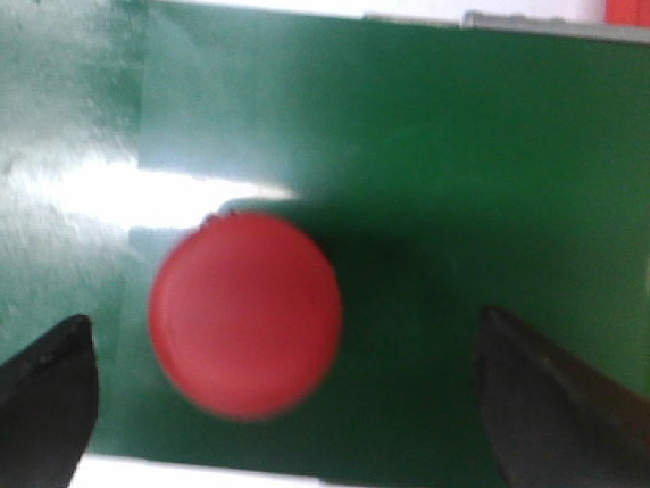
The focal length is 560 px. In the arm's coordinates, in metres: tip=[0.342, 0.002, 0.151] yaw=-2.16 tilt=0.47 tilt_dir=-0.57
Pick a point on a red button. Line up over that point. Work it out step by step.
Red button: pixel (247, 305)
Where the gripper would land: (297, 349)
Error right in the image ≈ -0.012 m
Error up in the image ≈ 0.010 m
Image right, in the arm's axes = (cos(yaw), sin(yaw)) = (cos(-2.16), sin(-2.16)) = (-0.556, -0.831)
Image up, in the arm's axes = (-sin(yaw), cos(yaw)) = (0.831, -0.556)
Move = error right × image right + error up × image up = -0.012 × (-0.556, -0.831) + 0.010 × (0.831, -0.556) = (0.015, 0.004) m
New position = tip + move = (0.342, 0.002) + (0.015, 0.004) = (0.357, 0.006) m
Distance to move = √(0.015² + 0.004²) = 0.016 m
Lined up before the move (within 0.02 m)? 0.016 < 0.02, so yes
